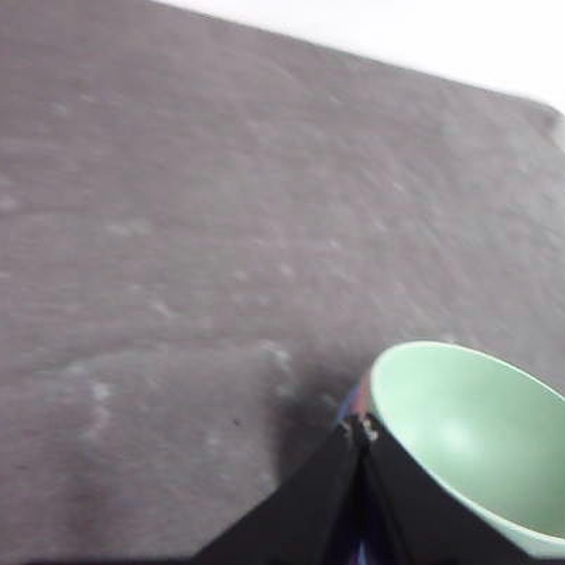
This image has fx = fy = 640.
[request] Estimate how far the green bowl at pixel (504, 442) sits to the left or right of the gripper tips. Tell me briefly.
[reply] 9.3 cm to the right, roughly.
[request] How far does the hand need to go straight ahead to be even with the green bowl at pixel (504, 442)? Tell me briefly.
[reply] I'd say 23.8 cm.
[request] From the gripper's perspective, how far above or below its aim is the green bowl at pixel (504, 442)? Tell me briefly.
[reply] Jog 15.3 cm down.
